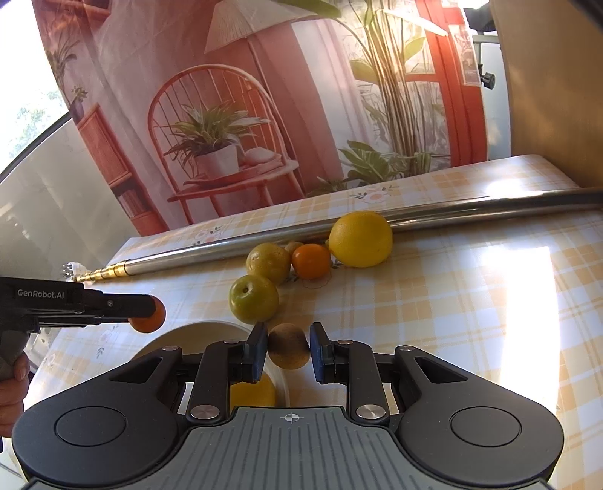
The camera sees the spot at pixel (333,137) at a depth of 63.6 centimetres.
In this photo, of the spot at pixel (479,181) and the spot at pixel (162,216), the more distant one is the spot at pixel (162,216).
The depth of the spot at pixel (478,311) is 18.9 centimetres.
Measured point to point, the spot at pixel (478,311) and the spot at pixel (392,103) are 53.0 centimetres apart.
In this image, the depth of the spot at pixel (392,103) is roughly 52.9 centimetres.
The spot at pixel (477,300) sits 19.6 centimetres from the camera.
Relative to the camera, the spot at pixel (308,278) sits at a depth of 28.4 centimetres.
